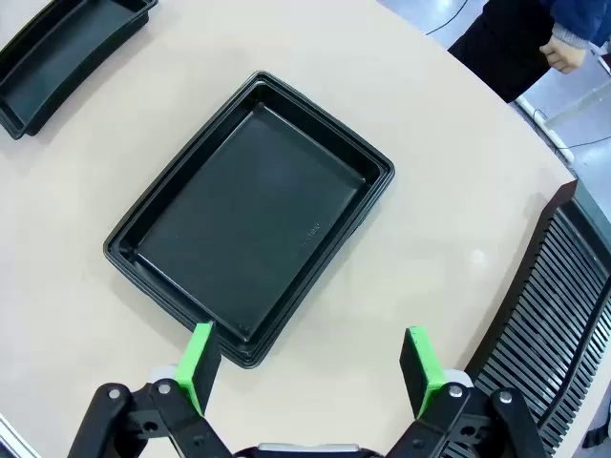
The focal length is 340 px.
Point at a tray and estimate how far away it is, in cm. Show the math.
Pixel: (239, 226)
Endpoints: (174, 159), (322, 268)
Size in pixels = √((322 - 174)² + (268 - 159)²) = 184 px
Real size ≈ 13.4 cm
Depth = focal length · real size / size in pixels = 340 · 13.4 / 184 = 24.8 cm
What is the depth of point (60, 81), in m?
0.227
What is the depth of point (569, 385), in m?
0.262
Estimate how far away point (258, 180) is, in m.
0.268
